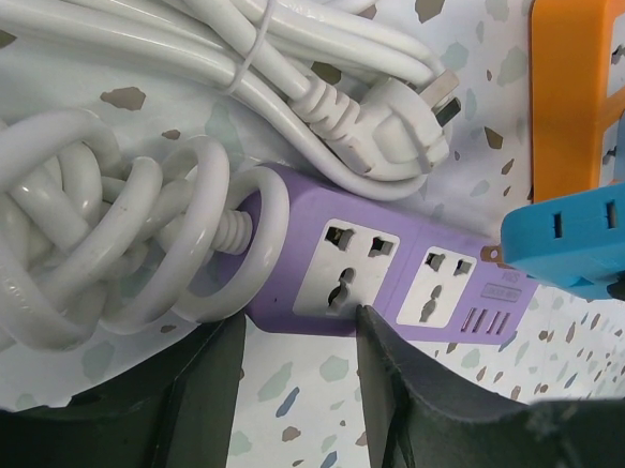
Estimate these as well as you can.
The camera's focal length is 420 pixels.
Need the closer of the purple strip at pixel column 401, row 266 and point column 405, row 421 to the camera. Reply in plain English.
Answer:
Point column 405, row 421, I think.
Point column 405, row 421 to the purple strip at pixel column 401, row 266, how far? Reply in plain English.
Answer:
Looks like 0.092m.
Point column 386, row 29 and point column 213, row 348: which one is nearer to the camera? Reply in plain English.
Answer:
Closer: point column 213, row 348
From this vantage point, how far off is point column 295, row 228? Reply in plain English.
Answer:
Point column 295, row 228 sits about 0.120m away.
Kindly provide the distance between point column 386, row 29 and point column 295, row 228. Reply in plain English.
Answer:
About 0.067m apart.
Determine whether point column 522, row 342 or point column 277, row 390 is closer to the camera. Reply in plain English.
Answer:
Point column 277, row 390 is nearer the lens.
